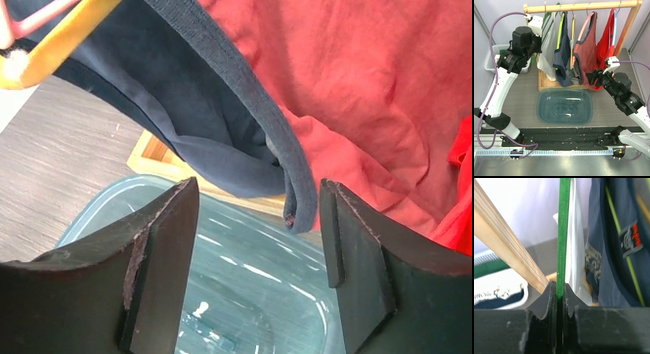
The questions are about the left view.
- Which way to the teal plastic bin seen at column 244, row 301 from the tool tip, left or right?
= left
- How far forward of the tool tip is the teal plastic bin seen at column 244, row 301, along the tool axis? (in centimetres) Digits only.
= 6.3
